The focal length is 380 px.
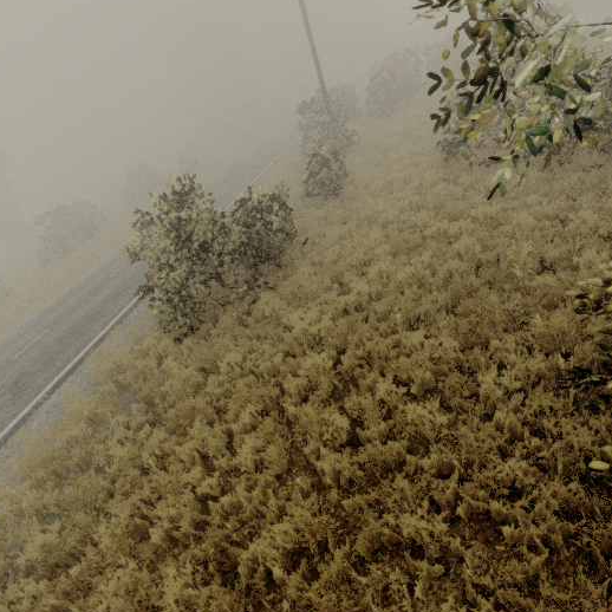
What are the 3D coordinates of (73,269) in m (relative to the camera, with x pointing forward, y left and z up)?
(23.13, 14.54, 2.22)

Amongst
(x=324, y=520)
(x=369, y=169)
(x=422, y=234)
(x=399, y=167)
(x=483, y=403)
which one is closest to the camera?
(x=324, y=520)

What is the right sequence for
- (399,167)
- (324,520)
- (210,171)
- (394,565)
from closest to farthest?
(394,565), (324,520), (399,167), (210,171)

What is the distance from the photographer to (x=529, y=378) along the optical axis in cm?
531

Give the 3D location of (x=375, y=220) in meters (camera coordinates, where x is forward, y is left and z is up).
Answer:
(12.64, -2.23, 2.77)

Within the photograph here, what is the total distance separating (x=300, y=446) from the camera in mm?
5948

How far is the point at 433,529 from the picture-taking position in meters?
4.11

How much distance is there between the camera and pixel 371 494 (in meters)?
4.44

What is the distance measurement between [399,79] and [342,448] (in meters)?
31.5

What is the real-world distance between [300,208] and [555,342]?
12.0 metres

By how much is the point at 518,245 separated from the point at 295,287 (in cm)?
476

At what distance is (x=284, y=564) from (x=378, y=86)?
96.8ft

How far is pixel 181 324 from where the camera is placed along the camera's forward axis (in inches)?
360

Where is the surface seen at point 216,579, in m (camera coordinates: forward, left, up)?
(4.13, 1.02, -3.13)

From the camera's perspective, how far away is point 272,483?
17.8ft

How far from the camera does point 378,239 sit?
1112cm

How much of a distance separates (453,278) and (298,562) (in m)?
6.02

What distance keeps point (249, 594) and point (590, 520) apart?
3706mm

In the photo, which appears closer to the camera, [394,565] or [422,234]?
[394,565]

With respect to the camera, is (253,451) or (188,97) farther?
(188,97)

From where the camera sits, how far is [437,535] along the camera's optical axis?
4.17 meters

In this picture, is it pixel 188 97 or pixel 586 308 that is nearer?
pixel 586 308

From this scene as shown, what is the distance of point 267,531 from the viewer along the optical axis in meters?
4.69
